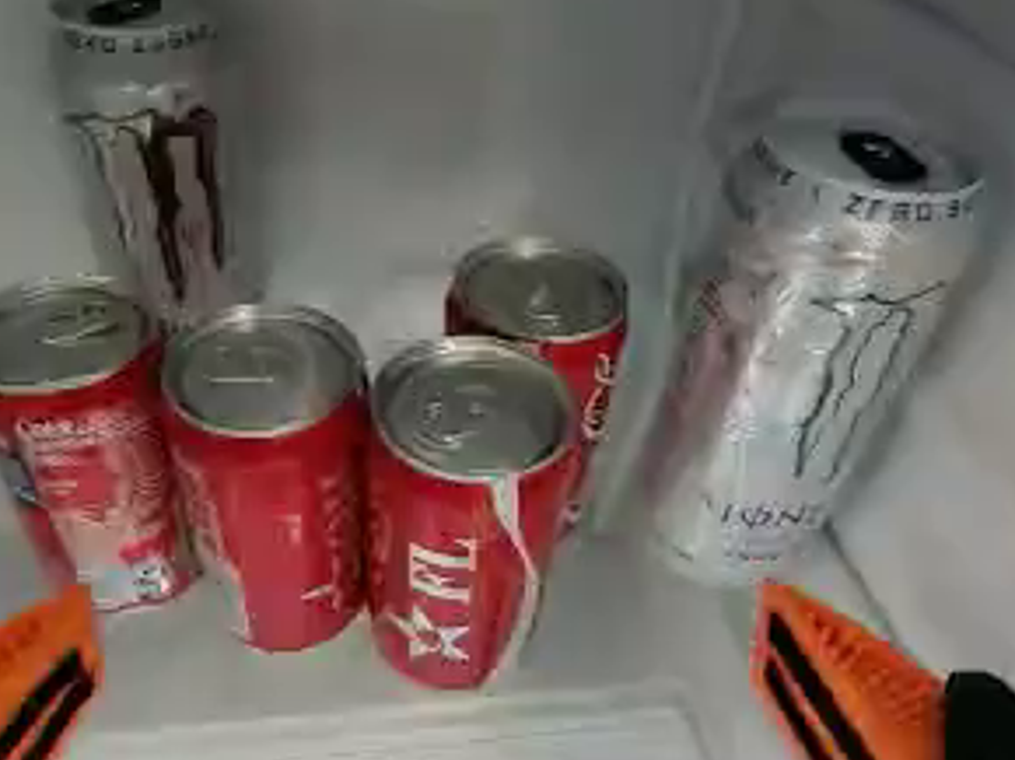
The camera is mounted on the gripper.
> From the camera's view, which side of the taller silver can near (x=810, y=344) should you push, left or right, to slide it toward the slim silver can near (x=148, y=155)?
right
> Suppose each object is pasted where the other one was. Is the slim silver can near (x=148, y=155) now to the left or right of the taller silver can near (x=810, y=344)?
right
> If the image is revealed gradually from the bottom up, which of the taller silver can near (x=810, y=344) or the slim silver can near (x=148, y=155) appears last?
the slim silver can
